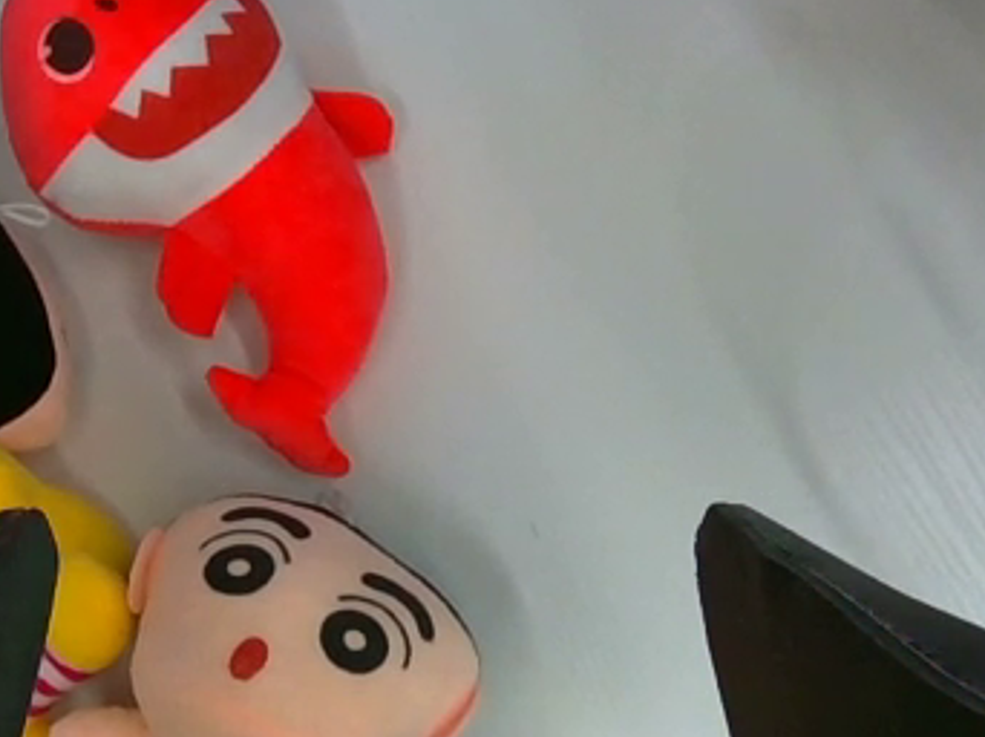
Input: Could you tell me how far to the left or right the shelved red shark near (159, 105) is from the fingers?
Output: Should be 7.7 cm to the left.
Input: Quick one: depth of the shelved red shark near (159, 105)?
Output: The camera is 40.4 cm from the shelved red shark near (159, 105).
